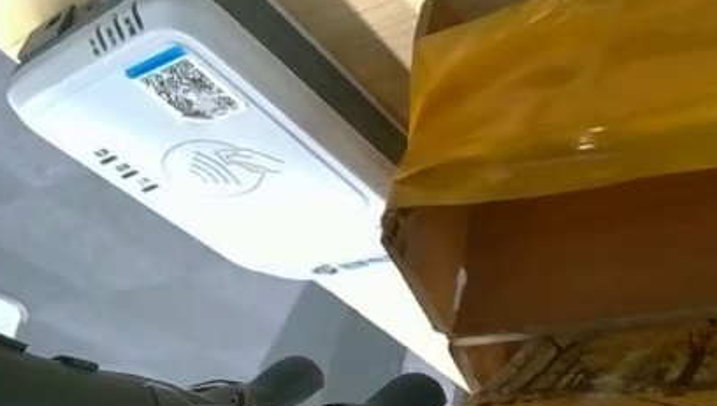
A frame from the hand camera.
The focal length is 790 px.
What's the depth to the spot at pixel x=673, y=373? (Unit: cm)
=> That's 13.6 cm.
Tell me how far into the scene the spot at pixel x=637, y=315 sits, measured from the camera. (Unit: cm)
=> Its depth is about 15.4 cm.
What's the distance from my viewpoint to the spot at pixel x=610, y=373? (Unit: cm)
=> Approximately 14.5 cm.
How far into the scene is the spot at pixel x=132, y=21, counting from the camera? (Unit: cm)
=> 19.9 cm from the camera.
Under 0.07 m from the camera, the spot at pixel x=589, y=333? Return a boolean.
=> false
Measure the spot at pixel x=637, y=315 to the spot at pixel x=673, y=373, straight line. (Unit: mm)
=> roughly 19 mm
